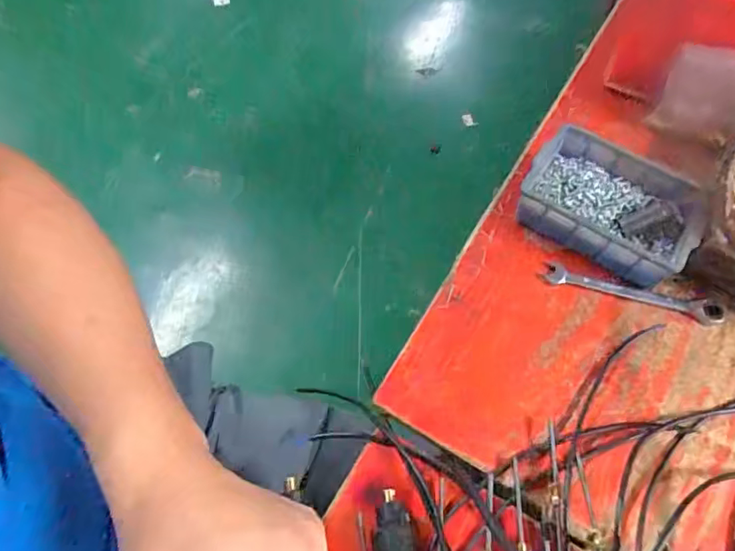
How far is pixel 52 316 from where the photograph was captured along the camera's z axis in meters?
0.31

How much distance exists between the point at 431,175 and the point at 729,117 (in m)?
1.23

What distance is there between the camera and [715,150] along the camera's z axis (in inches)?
20.25

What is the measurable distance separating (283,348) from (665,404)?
1.09 m

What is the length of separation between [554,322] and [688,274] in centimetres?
12.1

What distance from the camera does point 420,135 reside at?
1.77 metres

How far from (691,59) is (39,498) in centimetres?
62.4

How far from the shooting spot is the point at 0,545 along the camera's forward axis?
34.3 cm

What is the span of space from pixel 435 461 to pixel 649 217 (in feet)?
0.89

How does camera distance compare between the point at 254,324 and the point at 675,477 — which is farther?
the point at 254,324

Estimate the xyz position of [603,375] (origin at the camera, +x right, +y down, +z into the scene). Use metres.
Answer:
(0.189, 0.079, 0.411)

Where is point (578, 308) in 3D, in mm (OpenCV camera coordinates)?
(181, 28, 438)

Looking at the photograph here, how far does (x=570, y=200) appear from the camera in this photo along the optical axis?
465mm

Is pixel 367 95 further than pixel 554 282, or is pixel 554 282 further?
pixel 367 95

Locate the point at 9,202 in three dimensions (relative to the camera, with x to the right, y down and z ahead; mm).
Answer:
(-218, -46, 344)

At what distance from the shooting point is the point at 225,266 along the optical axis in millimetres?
1375

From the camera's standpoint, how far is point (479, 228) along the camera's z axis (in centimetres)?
48.2

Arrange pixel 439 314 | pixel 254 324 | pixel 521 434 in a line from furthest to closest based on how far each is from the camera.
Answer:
pixel 254 324, pixel 439 314, pixel 521 434

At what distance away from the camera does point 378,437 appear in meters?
0.41

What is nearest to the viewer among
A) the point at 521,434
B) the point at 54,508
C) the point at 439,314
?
the point at 54,508

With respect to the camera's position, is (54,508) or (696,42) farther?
(696,42)

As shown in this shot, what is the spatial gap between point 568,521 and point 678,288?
213 millimetres

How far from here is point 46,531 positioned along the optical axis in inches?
13.84
